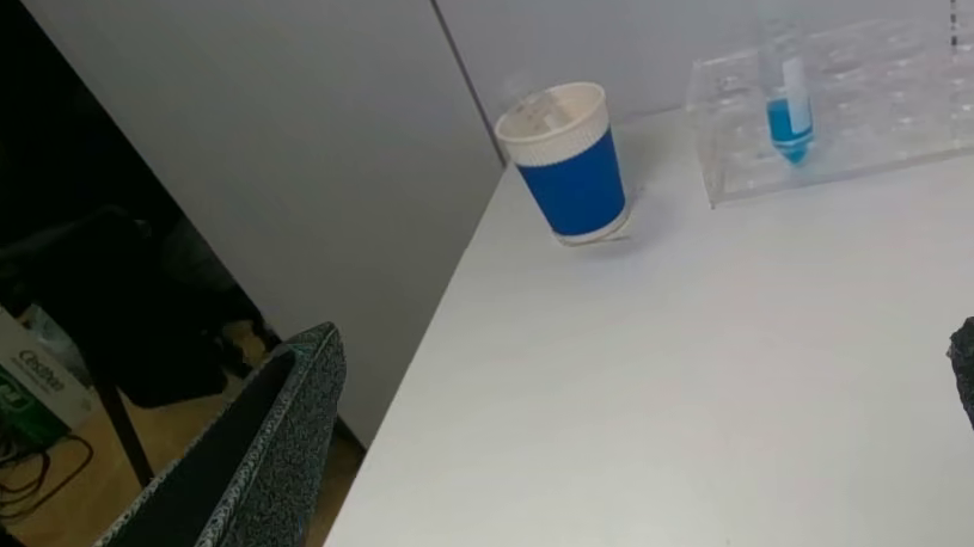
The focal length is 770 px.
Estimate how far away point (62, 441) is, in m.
2.200
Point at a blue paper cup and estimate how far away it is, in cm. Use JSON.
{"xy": [553, 129], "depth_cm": 53.6}
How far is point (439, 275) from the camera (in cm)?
92.1
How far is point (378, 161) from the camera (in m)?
0.813
